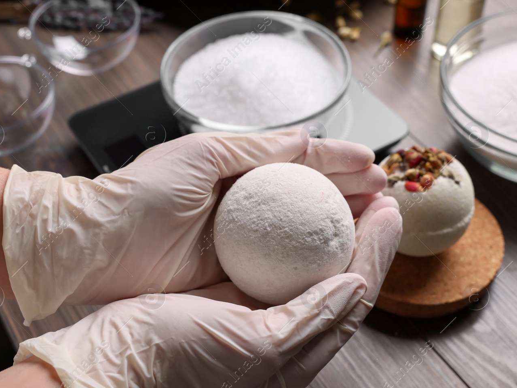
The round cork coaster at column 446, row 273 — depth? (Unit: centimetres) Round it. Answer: 40
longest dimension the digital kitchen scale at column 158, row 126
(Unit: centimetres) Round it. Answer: 22
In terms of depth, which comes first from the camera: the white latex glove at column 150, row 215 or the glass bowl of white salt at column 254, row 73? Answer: white latex glove
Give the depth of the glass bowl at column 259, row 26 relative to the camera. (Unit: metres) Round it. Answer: 0.49
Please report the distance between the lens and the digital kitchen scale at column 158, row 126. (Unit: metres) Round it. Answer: 0.48
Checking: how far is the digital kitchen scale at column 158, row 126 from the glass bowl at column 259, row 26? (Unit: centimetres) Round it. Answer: 10
